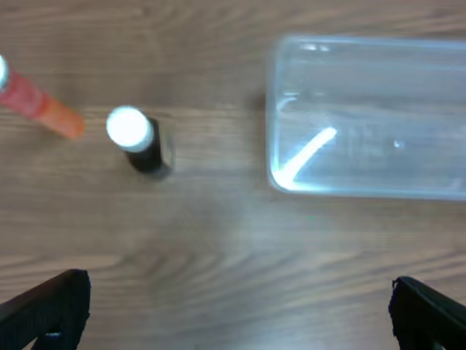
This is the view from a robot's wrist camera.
[request] whats the distance gripper tips -> the black bottle near x=143, y=146
[reply] approximately 0.180 meters
[request] The gripper needs to line up with the orange tube near x=34, y=97; what side-to-side move does that take?
[reply] 0.164 meters left
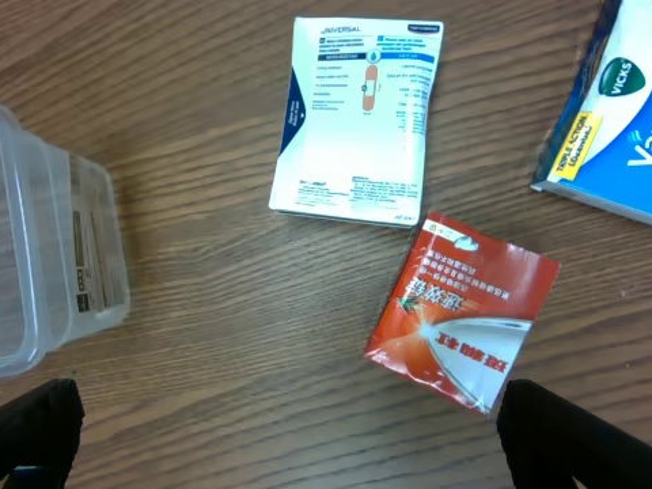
[request] whats the distance gripper tips -> the red packet near x=465, y=313
[reply] approximately 0.164 meters
[request] The gripper needs to line up with the white packet near x=363, y=120; what side-to-side move does that take?
[reply] 0.041 meters right
